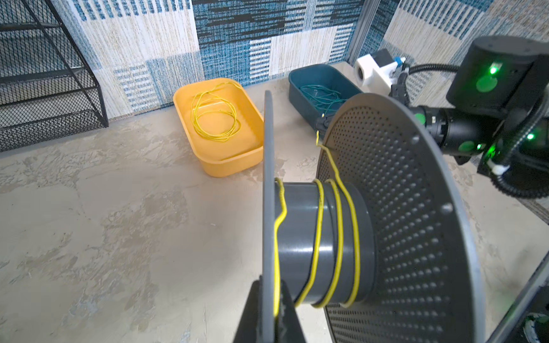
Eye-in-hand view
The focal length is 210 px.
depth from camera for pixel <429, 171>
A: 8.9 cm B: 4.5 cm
A
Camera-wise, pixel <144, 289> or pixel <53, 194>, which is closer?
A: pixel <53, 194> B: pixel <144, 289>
B
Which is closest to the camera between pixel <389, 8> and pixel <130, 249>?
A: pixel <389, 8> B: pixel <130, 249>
B
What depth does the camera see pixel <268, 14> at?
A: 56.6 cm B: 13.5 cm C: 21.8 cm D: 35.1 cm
A
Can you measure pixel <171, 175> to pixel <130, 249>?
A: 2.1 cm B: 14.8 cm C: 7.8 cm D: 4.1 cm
B
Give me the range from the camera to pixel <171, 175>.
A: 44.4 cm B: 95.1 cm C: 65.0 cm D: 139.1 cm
A
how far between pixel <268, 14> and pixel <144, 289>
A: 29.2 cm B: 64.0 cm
B
